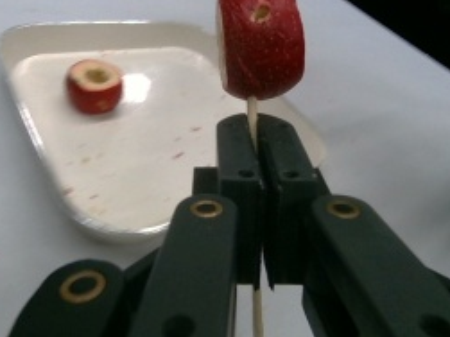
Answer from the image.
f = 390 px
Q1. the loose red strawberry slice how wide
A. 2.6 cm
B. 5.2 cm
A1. A

